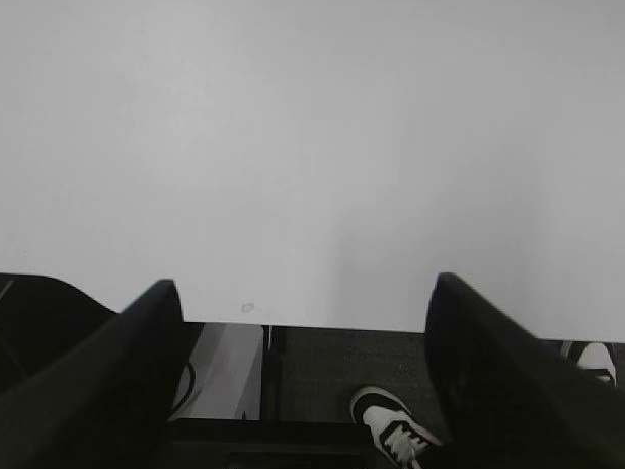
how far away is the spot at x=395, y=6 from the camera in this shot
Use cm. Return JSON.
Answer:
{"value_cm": 26.4}
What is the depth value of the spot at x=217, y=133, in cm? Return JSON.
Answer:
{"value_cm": 27.7}
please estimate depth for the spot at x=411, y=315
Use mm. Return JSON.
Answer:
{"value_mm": 296}
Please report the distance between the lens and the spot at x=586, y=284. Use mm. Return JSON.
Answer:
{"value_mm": 293}
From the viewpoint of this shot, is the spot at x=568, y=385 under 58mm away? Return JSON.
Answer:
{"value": false}
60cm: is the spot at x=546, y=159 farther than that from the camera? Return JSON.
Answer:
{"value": false}
